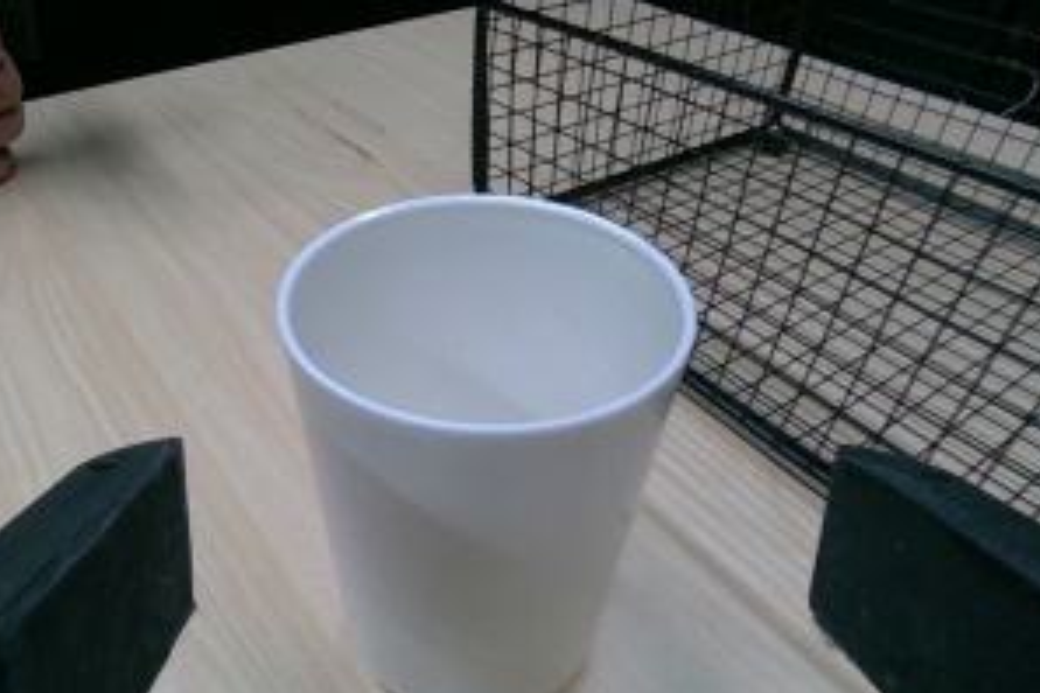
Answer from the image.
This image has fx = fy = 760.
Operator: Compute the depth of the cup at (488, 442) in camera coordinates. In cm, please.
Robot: 11.1 cm
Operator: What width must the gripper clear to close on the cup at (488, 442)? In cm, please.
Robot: 6.4 cm
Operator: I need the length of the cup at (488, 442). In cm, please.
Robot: 11.3 cm
